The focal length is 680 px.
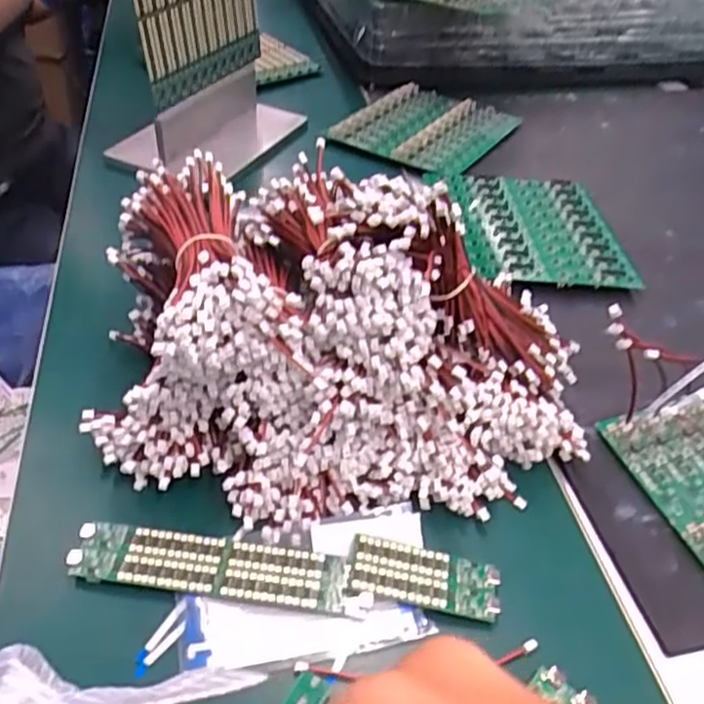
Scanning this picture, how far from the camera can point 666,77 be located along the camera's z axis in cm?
95.0

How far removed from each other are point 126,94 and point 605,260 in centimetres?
77.1

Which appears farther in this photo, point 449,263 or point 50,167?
point 50,167

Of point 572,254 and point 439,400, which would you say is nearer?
point 439,400

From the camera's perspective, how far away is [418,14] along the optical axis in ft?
2.691

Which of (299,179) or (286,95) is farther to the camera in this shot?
(286,95)

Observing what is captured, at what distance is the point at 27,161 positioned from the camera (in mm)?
854

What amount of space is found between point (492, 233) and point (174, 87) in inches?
12.92

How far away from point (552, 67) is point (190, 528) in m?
0.789

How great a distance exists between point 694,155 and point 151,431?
700 millimetres

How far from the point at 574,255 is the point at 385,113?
1.052ft

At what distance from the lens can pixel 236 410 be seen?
0.393 m

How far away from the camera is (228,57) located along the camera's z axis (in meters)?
0.710

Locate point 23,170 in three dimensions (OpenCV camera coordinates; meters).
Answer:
(-0.413, -0.229, 0.860)

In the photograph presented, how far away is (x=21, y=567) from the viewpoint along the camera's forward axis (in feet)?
1.289

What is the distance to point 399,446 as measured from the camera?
413 mm

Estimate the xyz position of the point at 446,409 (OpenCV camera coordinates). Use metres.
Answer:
(0.054, 0.033, 0.395)

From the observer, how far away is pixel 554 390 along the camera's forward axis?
0.446 metres

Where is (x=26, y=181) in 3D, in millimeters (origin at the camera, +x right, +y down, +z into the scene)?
(-418, -219, 878)

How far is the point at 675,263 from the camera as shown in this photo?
0.633 metres

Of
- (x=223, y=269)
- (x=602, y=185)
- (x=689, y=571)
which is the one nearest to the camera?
(x=223, y=269)

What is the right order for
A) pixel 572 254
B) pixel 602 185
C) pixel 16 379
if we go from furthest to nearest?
pixel 16 379
pixel 602 185
pixel 572 254

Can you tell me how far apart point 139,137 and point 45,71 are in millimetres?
857
